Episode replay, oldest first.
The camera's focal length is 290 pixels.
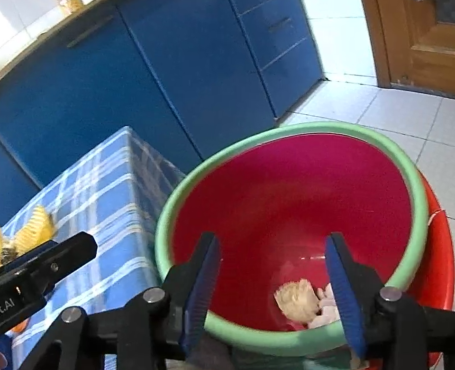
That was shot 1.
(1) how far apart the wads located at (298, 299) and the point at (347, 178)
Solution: 18.4 cm
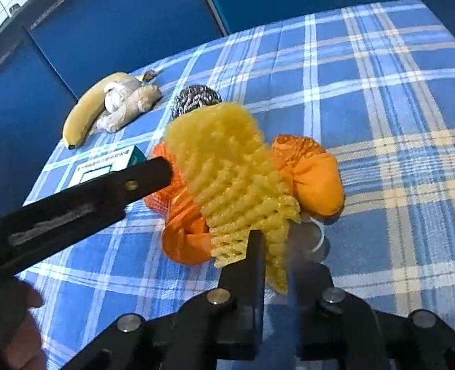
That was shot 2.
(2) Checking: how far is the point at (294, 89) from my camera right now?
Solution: 23.3 cm
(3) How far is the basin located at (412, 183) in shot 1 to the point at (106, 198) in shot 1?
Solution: 34.9 cm
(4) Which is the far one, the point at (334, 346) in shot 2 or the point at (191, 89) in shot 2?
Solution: the point at (191, 89) in shot 2
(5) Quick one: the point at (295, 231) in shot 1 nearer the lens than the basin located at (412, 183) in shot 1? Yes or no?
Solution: no
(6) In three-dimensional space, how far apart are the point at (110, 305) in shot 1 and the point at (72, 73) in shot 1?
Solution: 66.8 cm
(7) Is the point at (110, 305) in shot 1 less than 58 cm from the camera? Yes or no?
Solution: yes
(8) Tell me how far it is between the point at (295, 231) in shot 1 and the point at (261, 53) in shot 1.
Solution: 85.4 cm
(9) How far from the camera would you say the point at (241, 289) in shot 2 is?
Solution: 8.9 cm
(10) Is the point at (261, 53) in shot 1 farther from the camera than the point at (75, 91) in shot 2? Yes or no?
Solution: yes
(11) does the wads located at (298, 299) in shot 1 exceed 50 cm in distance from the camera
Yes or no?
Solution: no
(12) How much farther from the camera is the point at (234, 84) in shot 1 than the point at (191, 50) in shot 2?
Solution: 63.4 cm
